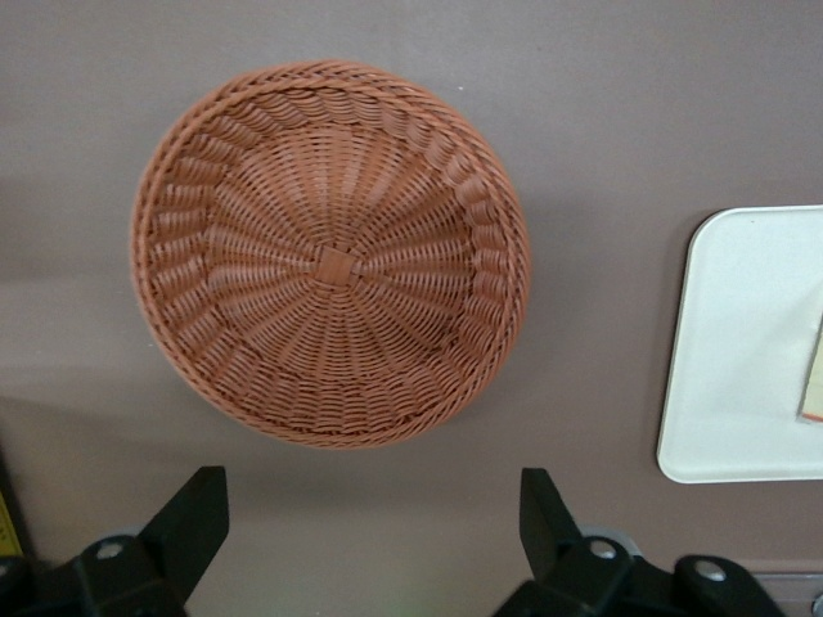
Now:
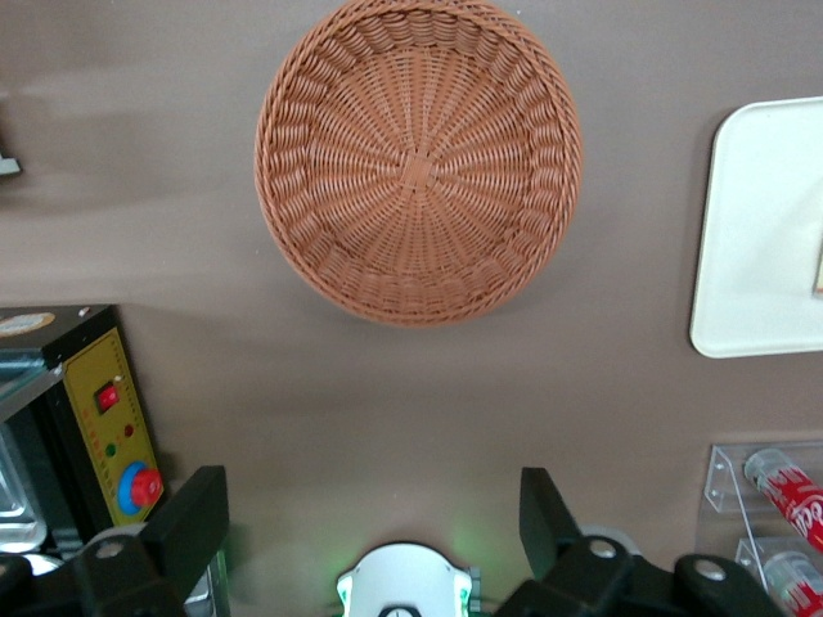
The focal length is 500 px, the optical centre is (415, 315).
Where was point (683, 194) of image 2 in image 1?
[652, 303]
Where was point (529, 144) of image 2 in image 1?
[470, 242]
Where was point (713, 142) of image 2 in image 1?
[688, 246]
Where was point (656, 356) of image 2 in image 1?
[618, 477]
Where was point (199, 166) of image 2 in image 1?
[78, 246]
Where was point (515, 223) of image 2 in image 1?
[453, 329]
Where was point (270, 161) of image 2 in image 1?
[150, 254]
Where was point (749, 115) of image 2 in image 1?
[730, 219]
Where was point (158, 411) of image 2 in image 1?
[36, 516]
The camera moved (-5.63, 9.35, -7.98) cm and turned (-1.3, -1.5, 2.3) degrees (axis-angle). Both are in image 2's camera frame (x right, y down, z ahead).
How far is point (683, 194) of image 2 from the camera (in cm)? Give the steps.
In image 1: (652, 303)
Lens distortion: small
Without the rotation = (652, 303) rotated by (1.3, 1.5, -2.3) degrees = (668, 282)
Shift in y = 282 - 194 = 88 px
Pixels from centre = 282 - 315 = -33 px
Depth = (focal length * move down - pixels from centre * move ahead) / shift = (500 * 9.35 - (-33) * (-7.98)) / 88 = (4675 - 263.34) / 88 = 4411.66 / 88 = 50.1 cm
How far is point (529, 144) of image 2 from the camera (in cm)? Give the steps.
In image 1: (470, 242)
Lens distortion: small
Without the rotation = (470, 242) rotated by (1.3, 1.5, -2.3) degrees = (480, 228)
Shift in y = 228 - 144 = 84 px
Pixels from centre = 228 - 315 = -87 px
Depth = (focal length * move down - pixels from centre * move ahead) / shift = (500 * 9.35 - (-87) * (-7.98)) / 84 = (4675 - 694.26) / 84 = 3980.74 / 84 = 47.4 cm
